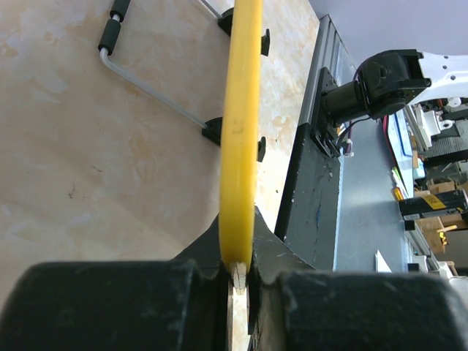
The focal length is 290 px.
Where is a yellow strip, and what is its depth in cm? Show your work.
Position in the image: (431, 199)
Endpoints: (427, 195), (440, 208)
Size in the image = sqrt((440 - 427)**2 + (208 - 195)**2) = 18 px
Physical size ~ 4.2 cm
Distance from the camera = focal length * physical size / size in the image = 290 * 4.2 / 18 = 67.7 cm
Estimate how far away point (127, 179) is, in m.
0.20
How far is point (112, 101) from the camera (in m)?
0.21
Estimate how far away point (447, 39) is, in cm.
68.4
